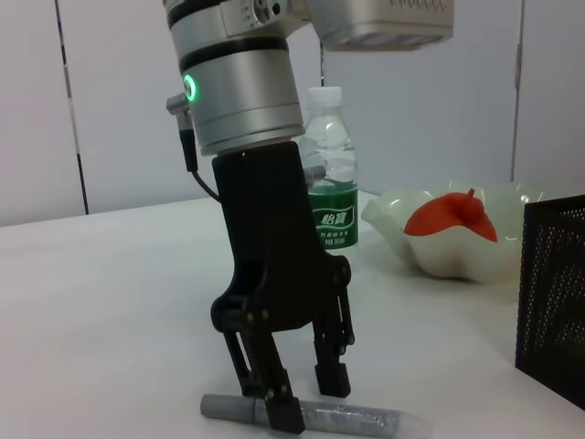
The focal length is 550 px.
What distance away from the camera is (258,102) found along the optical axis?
26.7 centimetres

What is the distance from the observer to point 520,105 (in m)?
0.608

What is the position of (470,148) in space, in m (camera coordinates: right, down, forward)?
(0.210, -0.089, 0.682)

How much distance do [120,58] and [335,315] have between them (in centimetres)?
64.3

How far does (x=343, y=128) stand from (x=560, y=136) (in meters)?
0.233

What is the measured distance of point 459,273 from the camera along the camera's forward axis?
1.626 feet

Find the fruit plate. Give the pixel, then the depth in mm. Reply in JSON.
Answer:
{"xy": [430, 261], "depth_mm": 490}

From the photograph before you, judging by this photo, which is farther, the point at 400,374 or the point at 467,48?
the point at 467,48

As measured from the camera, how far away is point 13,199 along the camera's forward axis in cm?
79.2

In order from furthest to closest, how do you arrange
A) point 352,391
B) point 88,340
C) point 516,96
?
point 516,96 > point 88,340 > point 352,391

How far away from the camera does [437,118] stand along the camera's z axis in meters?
0.721

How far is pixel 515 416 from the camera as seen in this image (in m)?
0.313

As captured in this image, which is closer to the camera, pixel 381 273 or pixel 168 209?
pixel 381 273

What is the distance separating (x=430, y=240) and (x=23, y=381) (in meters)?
0.321

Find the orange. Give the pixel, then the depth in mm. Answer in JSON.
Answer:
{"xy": [452, 220], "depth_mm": 498}

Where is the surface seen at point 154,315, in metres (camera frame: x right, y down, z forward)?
(-0.120, 0.079, 0.465)

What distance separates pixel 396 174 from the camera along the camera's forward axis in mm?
815

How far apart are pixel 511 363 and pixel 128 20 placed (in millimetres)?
698

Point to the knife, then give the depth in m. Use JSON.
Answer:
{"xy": [366, 422], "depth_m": 0.298}

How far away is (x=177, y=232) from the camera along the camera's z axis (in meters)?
0.702
